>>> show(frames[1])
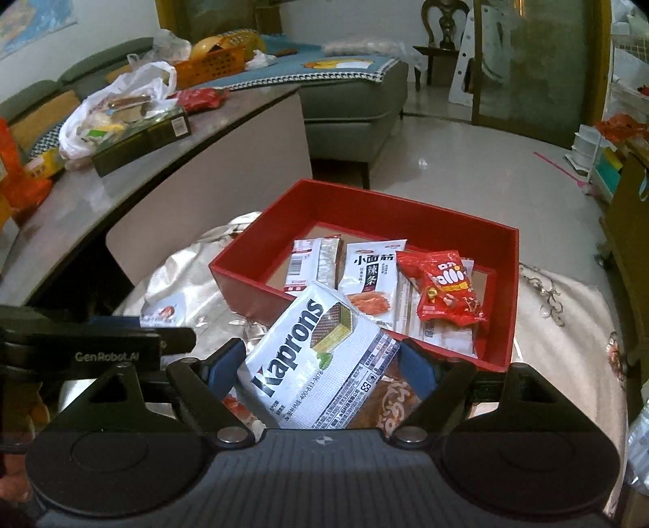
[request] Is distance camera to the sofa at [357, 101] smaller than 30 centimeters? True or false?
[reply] false
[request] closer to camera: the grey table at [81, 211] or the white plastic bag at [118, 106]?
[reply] the grey table
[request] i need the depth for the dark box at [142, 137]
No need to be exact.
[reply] 41 centimeters
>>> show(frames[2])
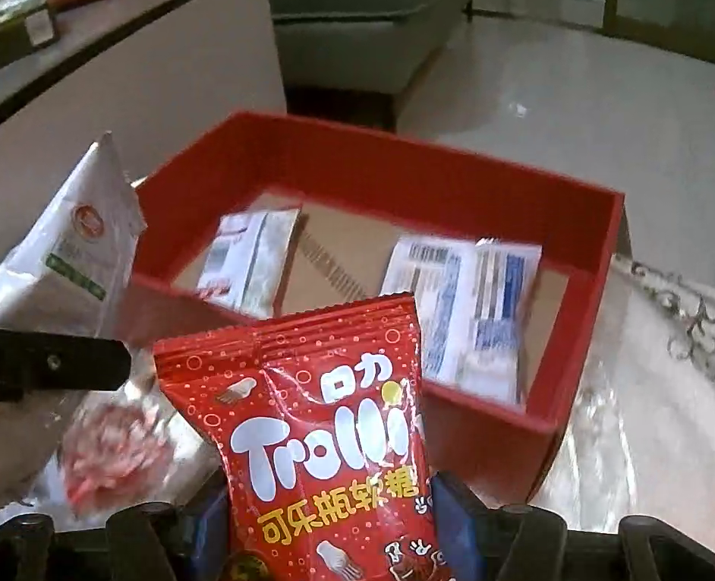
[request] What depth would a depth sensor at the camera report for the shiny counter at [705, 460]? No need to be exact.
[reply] 26 centimeters
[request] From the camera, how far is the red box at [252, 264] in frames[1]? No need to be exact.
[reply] 35 centimeters
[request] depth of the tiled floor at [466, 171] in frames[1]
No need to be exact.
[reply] 107 centimeters
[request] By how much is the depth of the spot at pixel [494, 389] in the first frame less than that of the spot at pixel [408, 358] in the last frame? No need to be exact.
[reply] 7 centimeters
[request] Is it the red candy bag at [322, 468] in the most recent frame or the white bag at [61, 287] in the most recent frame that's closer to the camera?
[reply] the red candy bag
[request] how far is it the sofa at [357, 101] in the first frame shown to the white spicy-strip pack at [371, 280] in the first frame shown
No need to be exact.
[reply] 65 centimeters
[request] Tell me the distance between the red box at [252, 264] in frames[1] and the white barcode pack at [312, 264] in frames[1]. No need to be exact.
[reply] 7 centimeters
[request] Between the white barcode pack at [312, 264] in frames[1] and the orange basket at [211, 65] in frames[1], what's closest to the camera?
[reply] the white barcode pack
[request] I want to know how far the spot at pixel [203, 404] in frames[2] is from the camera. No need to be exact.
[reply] 14 centimeters
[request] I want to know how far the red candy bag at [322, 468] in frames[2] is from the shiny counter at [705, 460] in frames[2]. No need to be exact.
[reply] 24 centimeters
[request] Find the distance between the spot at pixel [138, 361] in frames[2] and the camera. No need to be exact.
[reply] 33 centimeters
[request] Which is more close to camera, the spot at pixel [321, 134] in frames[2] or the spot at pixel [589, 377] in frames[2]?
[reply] the spot at pixel [589, 377] in frames[2]
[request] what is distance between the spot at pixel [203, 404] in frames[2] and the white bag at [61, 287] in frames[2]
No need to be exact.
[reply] 7 centimeters
